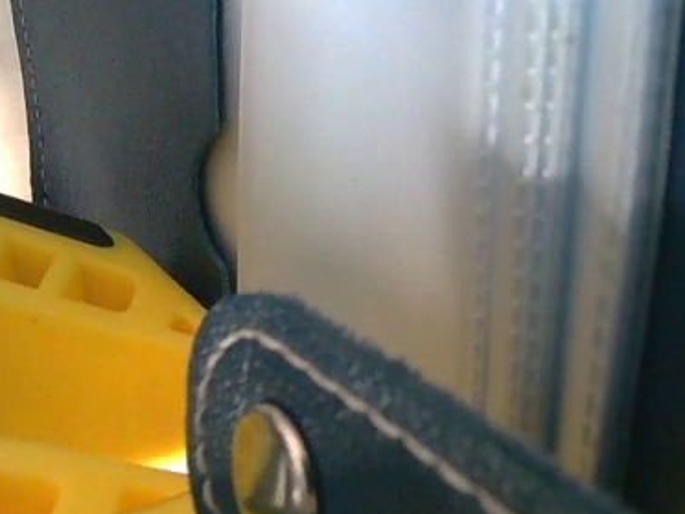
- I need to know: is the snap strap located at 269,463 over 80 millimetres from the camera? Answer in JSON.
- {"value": false}
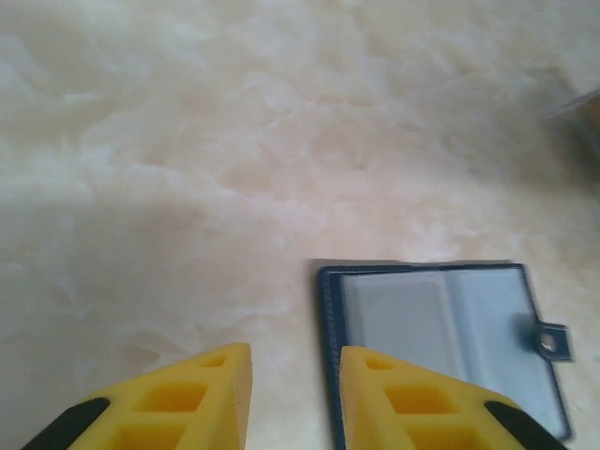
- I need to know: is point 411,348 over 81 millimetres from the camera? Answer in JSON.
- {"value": true}
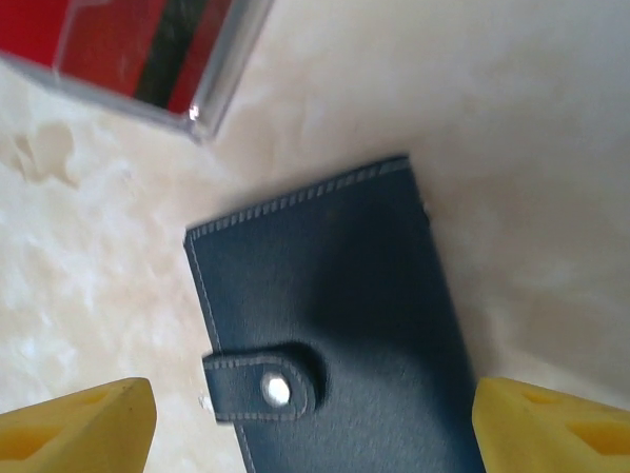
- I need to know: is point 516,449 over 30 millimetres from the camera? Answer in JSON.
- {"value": true}
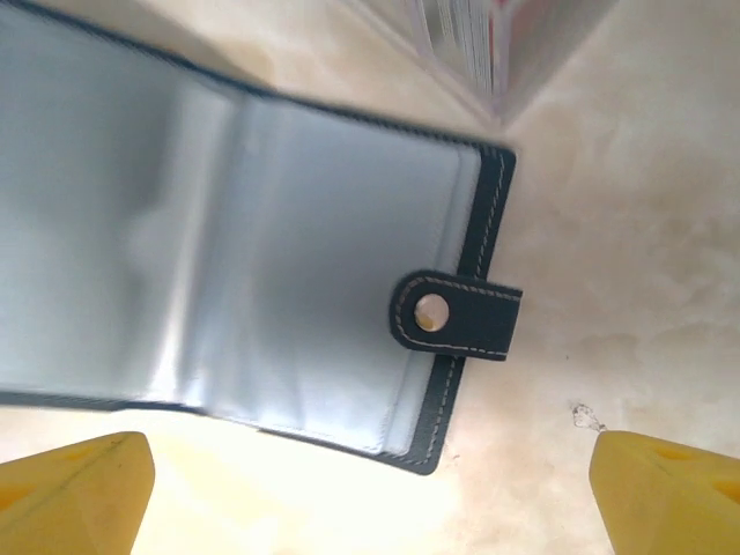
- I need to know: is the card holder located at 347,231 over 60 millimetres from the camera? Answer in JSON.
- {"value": true}
